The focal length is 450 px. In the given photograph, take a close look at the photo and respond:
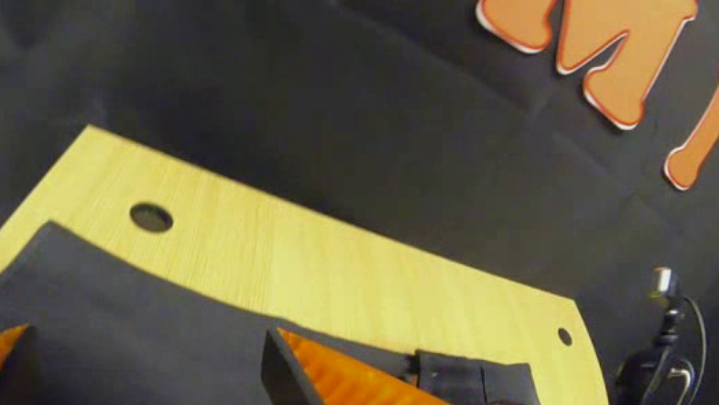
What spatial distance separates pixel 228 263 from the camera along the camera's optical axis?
55.2 centimetres

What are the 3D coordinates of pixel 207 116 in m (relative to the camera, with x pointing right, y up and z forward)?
(-0.228, 0.149, 0.628)

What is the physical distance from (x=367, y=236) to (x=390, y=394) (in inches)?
25.83

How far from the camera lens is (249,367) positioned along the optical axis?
1.487 ft

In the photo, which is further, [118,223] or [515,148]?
[515,148]

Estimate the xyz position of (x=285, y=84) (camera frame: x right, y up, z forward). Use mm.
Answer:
(-99, 190, 601)

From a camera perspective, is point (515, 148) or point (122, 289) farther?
point (515, 148)

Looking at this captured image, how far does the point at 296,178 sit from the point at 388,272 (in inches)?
9.21

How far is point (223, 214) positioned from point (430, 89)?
0.37 metres

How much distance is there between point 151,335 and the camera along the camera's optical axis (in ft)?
1.38

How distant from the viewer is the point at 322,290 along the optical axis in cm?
60.9

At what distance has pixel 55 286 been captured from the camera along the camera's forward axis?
387 mm

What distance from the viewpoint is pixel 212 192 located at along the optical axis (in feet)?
2.14

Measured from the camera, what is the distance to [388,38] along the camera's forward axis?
565 mm

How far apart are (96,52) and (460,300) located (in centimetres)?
77.1

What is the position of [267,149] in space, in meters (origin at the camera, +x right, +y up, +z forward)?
(-0.143, 0.094, 0.674)

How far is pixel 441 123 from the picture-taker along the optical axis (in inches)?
25.80

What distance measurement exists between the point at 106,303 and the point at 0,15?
0.51m

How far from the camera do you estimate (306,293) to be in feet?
1.93

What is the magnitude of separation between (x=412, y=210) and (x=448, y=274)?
168mm

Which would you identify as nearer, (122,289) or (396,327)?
(122,289)
